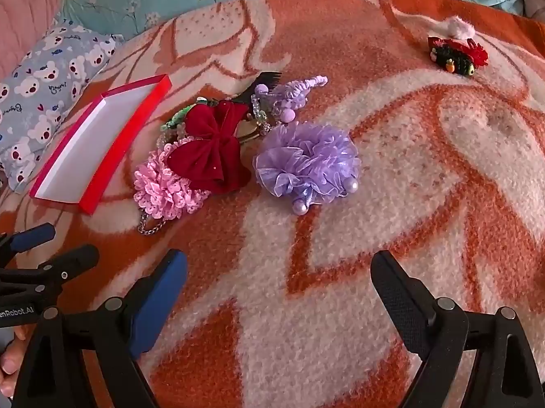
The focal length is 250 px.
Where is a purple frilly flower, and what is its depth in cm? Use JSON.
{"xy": [311, 162], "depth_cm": 17.8}
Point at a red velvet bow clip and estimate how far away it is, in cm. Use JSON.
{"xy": [209, 161], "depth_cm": 23.0}
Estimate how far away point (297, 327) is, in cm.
13.4
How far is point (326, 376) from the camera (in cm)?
11.1
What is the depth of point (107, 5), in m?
0.490
